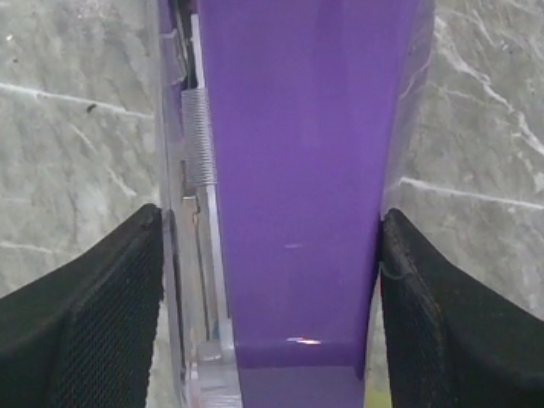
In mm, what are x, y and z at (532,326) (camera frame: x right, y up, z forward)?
(33, -16, 85)

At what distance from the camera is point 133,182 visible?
12.74 inches

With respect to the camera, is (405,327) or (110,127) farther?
(110,127)

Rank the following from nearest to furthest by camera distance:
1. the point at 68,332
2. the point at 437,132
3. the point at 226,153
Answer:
the point at 68,332 → the point at 226,153 → the point at 437,132

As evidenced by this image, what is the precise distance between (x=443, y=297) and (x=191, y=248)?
7.1 centimetres

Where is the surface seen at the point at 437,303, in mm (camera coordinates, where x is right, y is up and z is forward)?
(23, -14, 92)

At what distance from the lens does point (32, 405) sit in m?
0.072

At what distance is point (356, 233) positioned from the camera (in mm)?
150

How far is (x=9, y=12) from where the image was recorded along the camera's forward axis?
1.026 ft

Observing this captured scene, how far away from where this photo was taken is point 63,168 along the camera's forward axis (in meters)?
0.324

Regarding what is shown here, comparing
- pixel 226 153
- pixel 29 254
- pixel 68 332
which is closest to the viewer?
pixel 68 332

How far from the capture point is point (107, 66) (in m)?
0.314

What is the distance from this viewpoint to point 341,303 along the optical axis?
0.148m

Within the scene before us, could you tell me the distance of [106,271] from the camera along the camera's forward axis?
10.8cm

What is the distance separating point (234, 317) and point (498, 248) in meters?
0.207

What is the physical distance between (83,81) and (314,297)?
0.211 metres

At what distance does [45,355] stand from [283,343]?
0.256 feet

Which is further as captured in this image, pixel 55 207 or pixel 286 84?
pixel 55 207

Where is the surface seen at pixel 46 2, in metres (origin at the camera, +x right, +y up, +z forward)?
(-0.107, 0.096, 0.311)

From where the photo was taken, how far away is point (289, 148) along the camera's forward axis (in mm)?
158

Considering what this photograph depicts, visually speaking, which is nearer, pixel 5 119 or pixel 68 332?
pixel 68 332

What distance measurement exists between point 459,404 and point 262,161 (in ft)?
0.326

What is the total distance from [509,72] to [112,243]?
0.238 meters
